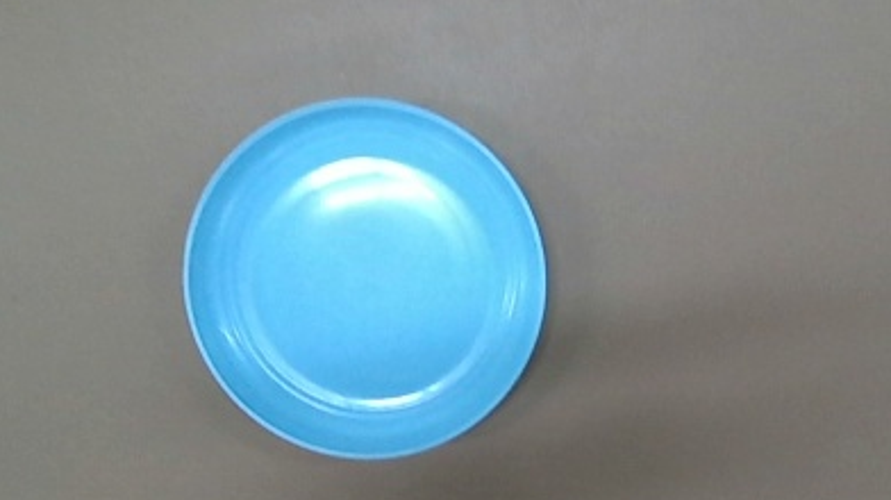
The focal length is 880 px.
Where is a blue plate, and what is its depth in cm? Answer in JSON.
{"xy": [364, 251], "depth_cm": 49.7}
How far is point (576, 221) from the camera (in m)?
0.499
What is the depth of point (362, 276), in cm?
49.9
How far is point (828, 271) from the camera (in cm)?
50.2
